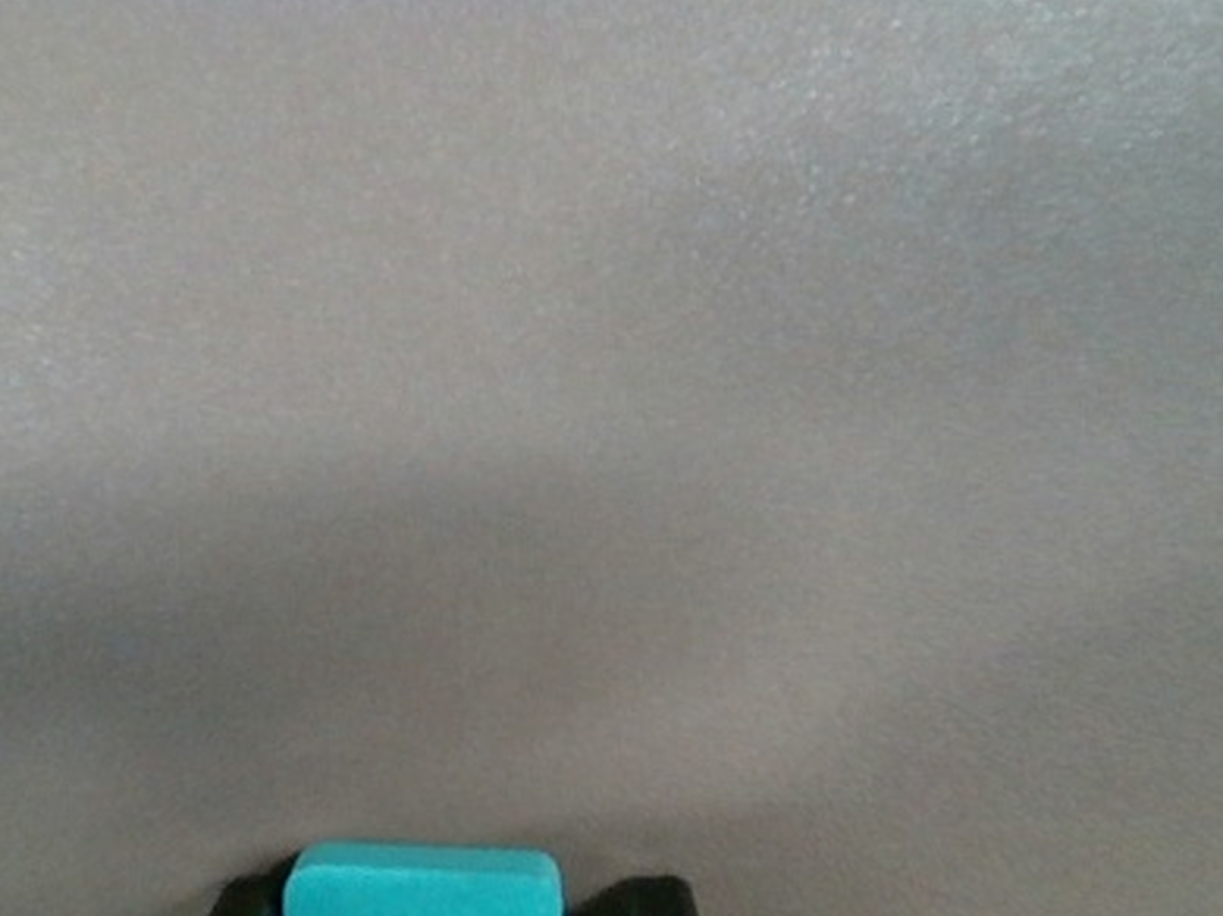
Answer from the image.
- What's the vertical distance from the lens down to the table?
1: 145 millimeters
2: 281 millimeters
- 1
